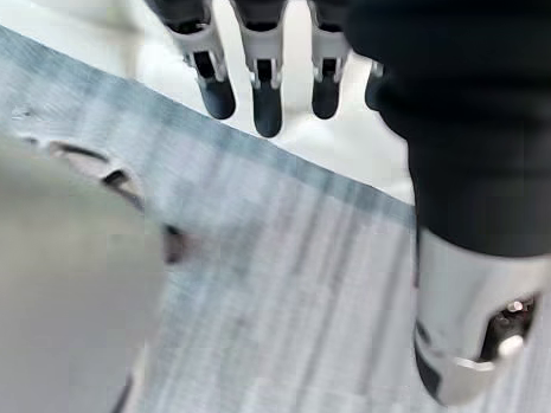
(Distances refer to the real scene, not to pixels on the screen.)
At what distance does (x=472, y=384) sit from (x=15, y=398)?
0.189 m

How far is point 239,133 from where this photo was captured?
641mm

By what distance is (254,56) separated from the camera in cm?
14.8

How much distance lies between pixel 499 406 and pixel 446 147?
1034 millimetres

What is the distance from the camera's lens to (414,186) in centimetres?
7.7

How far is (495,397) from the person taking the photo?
825 mm

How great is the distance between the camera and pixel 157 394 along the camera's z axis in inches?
23.18

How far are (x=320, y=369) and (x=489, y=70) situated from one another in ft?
2.349

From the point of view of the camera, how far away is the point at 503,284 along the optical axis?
7.1cm

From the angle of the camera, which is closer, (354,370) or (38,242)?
(38,242)

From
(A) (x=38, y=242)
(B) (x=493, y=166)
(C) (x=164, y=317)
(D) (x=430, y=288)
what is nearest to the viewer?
(B) (x=493, y=166)

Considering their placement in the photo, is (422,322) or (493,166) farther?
(422,322)

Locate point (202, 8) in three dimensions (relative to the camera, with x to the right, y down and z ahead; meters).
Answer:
(-0.020, -0.055, 0.099)

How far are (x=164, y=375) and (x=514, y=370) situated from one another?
80.3 cm

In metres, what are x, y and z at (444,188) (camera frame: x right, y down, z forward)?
(0.033, -0.003, 0.067)

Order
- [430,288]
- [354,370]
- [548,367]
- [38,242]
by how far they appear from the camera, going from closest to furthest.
[430,288]
[38,242]
[354,370]
[548,367]

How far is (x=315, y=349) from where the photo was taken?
2.233 feet

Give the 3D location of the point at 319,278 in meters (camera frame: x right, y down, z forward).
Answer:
(0.086, 0.137, 0.683)

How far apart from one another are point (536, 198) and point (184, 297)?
593 mm

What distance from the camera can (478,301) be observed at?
0.245 feet

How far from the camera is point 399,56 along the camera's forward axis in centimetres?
5.9

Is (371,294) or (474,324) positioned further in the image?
(371,294)

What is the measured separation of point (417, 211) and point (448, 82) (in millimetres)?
32
